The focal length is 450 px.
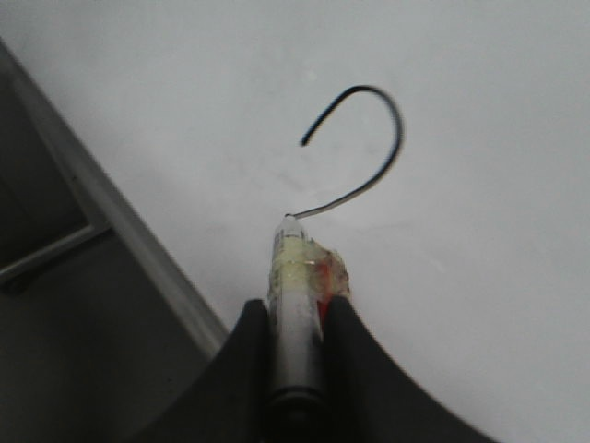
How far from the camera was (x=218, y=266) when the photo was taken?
0.238 meters

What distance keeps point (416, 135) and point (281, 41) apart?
83 mm

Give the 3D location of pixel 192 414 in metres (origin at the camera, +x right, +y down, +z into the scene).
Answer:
(-0.016, 0.030, 0.067)

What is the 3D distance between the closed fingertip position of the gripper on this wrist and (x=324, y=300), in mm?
11

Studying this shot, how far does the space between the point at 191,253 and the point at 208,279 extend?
0.018 metres

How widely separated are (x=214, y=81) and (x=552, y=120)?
160 mm

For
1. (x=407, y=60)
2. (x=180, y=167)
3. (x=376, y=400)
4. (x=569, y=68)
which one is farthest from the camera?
(x=180, y=167)

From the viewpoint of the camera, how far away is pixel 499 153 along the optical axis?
168 millimetres

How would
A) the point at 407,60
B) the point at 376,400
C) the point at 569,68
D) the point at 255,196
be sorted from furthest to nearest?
the point at 255,196 > the point at 407,60 > the point at 569,68 > the point at 376,400

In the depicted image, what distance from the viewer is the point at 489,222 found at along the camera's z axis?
0.556 feet

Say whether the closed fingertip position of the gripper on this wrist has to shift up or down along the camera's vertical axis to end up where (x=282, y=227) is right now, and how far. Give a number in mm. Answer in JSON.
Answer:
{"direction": "up", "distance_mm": 25}

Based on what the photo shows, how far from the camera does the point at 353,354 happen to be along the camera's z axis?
85 mm

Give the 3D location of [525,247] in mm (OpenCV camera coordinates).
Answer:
(82, 13, 164)

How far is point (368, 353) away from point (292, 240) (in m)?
0.067

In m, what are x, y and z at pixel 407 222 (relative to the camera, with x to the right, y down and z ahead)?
(0.044, 0.004, 0.185)

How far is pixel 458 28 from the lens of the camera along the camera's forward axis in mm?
175

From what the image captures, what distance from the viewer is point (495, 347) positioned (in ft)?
0.555

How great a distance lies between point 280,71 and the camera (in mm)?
218

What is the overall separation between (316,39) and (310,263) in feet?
0.390

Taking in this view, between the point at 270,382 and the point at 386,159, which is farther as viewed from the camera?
the point at 386,159

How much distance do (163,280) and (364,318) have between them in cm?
12.1

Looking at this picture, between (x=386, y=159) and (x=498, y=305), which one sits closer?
(x=498, y=305)

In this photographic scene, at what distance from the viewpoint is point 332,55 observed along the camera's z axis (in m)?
0.203

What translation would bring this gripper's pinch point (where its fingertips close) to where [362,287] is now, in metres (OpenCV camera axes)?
(0.027, 0.001, 0.078)

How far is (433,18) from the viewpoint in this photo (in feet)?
0.591

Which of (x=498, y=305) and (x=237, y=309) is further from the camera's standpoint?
(x=237, y=309)

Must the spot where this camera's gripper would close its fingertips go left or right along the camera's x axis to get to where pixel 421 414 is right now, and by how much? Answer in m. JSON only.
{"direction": "right", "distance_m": 0.017}
